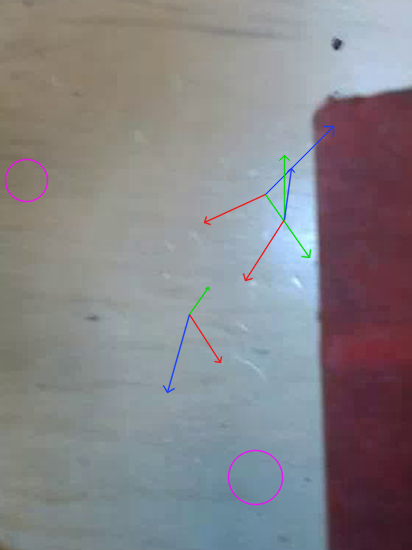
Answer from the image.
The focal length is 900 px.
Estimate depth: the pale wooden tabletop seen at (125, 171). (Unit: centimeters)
29 centimeters.
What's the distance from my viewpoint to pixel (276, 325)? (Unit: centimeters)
28 centimeters.
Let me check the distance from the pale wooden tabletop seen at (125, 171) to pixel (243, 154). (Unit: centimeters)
4 centimeters.
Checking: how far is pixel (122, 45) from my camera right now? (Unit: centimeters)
29 centimeters.
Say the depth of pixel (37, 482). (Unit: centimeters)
29 centimeters.
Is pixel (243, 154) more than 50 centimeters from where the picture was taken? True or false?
False.
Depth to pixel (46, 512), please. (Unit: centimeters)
29 centimeters.
